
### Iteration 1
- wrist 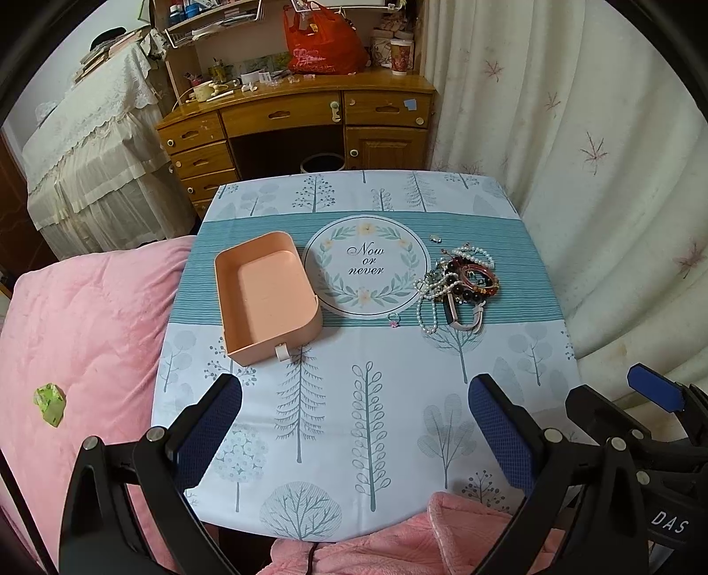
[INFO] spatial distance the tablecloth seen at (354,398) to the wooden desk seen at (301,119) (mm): 1018

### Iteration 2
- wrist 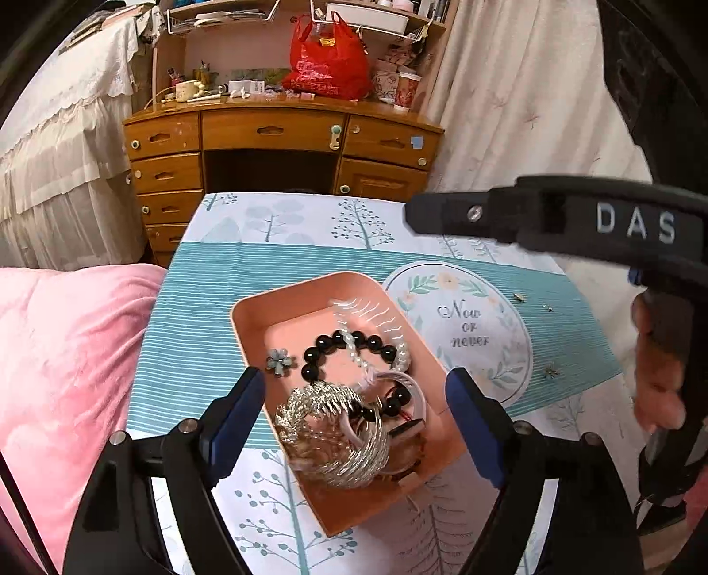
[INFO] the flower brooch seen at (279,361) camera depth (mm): 206
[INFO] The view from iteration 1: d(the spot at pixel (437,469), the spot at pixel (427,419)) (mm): 68
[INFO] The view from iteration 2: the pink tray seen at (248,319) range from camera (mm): 214
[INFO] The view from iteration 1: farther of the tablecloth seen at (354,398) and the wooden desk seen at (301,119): wooden desk
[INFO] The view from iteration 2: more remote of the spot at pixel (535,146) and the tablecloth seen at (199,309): spot at pixel (535,146)
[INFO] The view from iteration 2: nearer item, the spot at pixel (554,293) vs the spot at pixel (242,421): spot at pixel (242,421)
